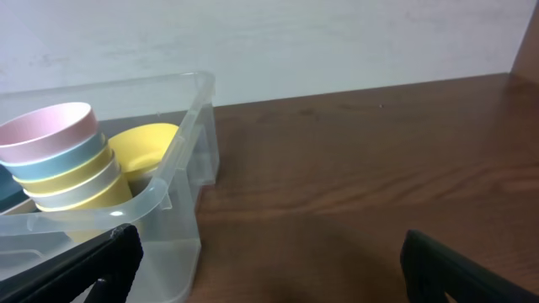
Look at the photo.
Operator: left or right of the jaws: the blue bowl located at (38, 169)
Robot: left
Operator: Is the container located at (157, 97) to the gripper's left or to its right?
Robot: left
Operator: fingertips to the blue bowl located at (38, 169), forward component along the gripper's pointing direction only?
Robot: 0.117 m
Operator: How far forward of the tool tip is the container located at (157, 97), along the tool axis?
Robot: 0.316 m
